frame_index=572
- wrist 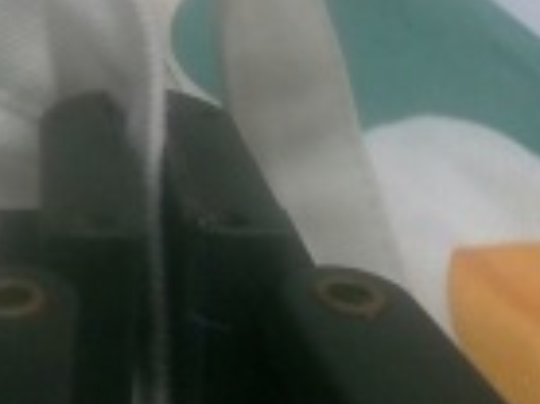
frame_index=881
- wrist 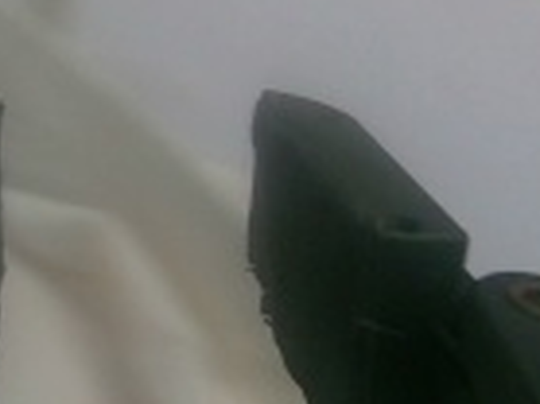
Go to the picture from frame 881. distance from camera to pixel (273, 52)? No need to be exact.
305 millimeters
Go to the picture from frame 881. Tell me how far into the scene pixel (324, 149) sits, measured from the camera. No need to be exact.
91 millimeters
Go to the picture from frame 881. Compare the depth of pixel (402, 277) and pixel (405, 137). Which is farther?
Pixel (405, 137)
